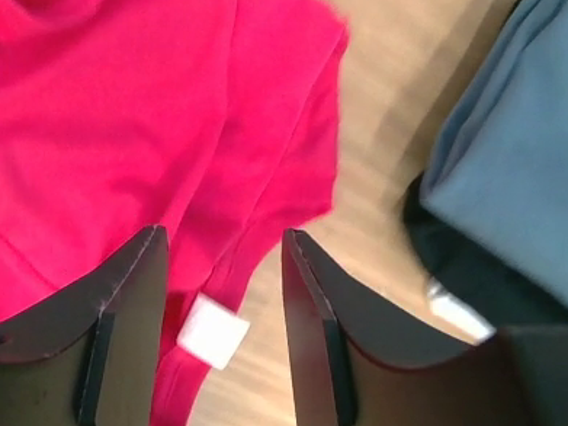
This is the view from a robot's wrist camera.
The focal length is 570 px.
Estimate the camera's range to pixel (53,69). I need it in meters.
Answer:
0.251
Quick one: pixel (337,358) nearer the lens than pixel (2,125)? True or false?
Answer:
true
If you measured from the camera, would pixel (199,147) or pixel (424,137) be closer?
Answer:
pixel (199,147)
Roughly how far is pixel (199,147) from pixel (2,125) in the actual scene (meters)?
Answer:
0.093
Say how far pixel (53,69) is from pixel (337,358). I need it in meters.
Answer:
0.227
